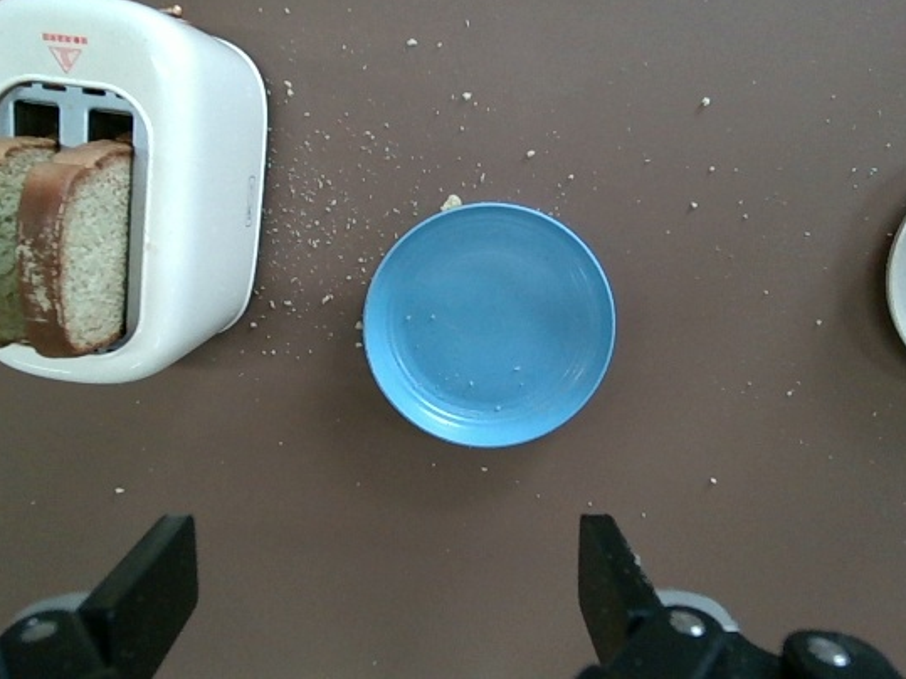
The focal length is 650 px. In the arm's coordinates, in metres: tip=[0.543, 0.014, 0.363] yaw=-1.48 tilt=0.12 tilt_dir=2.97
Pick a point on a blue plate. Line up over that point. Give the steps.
Blue plate: at (489, 310)
Going straight down, the gripper lands at: (431, 268)
Error right in the image ≈ 0.046 m
Error up in the image ≈ -0.035 m
Image right, in the arm's axes = (cos(yaw), sin(yaw)) = (cos(-1.48), sin(-1.48)) = (0.091, -0.996)
Image up, in the arm's axes = (-sin(yaw), cos(yaw)) = (0.996, 0.091)
Move = error right × image right + error up × image up = 0.046 × (0.091, -0.996) + (-0.035) × (0.996, 0.091) = (-0.031, -0.049) m
Goal = tip + move = (0.543, 0.014) + (-0.031, -0.049) = (0.512, -0.035) m
Length of the move = √((-0.031)² + (-0.049)²) = 0.058 m
Lined up before the move (within 0.02 m)? 0.058 ≥ 0.02, so no
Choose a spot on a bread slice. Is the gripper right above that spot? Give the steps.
Bread slice: at (76, 195)
Going straight down, the gripper lands at: (431, 268)
Error right in the image ≈ -0.161 m
Error up in the image ≈ 0.076 m
Image right, in the arm's axes = (cos(yaw), sin(yaw)) = (cos(-1.48), sin(-1.48)) = (0.091, -0.996)
Image up, in the arm's axes = (-sin(yaw), cos(yaw)) = (0.996, 0.091)
Move = error right × image right + error up × image up = -0.161 × (0.091, -0.996) + 0.076 × (0.996, 0.091) = (0.061, 0.167) m
Goal = tip + move = (0.543, 0.014) + (0.061, 0.167) = (0.604, 0.181) m
Length of the move = √(0.061² + 0.167²) = 0.178 m
Lined up (within 0.02 m)? 0.178 ≥ 0.02, so no
